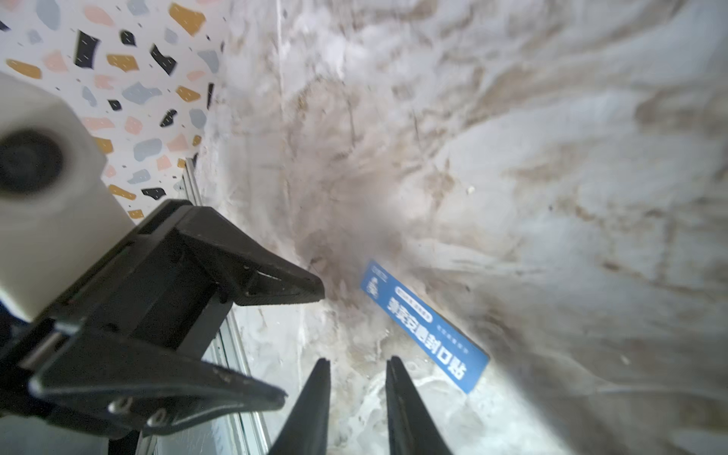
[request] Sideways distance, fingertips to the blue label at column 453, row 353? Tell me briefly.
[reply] Roughly 0.044 m to the right.
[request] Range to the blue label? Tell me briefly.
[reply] It's 0.119 m away.
